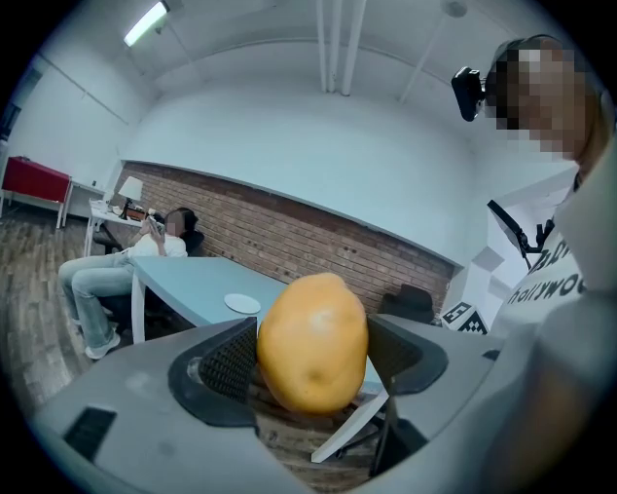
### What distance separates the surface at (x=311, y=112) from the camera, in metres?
1.154

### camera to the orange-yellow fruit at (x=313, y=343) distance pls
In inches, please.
2.5

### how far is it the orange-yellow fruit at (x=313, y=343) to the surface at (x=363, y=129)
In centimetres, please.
164.4

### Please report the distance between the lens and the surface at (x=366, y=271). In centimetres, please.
115.9

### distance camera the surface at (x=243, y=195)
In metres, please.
1.266

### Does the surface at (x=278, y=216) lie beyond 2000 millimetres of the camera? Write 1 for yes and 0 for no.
0

